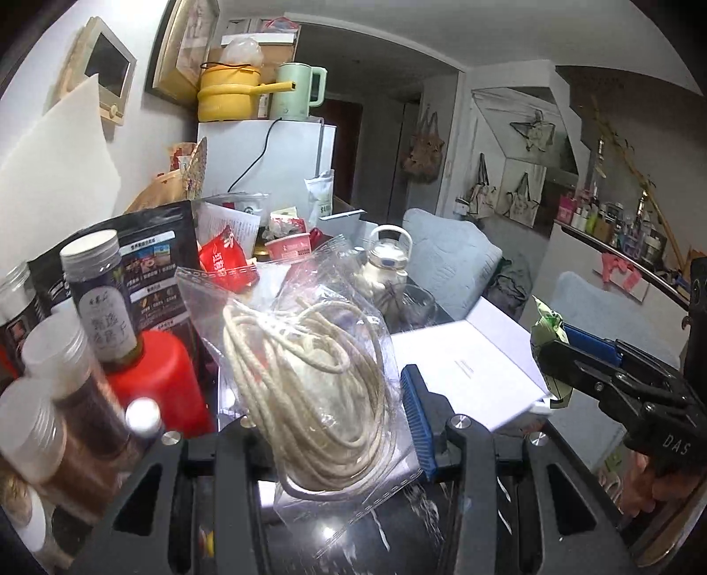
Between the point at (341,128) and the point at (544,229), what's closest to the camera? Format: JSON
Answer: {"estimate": "point at (544,229)"}
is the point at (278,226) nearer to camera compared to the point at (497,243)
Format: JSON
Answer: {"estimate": true}
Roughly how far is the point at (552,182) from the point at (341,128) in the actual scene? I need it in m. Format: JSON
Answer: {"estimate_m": 2.81}
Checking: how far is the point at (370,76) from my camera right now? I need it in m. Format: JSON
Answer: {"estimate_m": 2.15}
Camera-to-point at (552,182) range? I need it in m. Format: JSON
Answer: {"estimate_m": 1.96}
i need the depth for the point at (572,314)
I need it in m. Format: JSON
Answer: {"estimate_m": 0.54}
